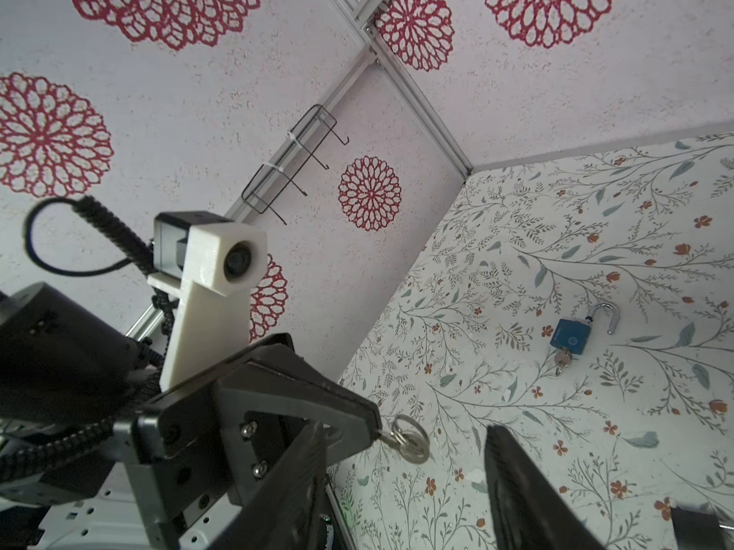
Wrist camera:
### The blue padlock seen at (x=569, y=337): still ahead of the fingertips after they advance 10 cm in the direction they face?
yes

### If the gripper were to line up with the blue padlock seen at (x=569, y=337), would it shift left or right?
Pretty sure it's right.

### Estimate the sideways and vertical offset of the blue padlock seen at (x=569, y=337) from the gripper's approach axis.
Shift 20.7 cm right and 15.6 cm down.

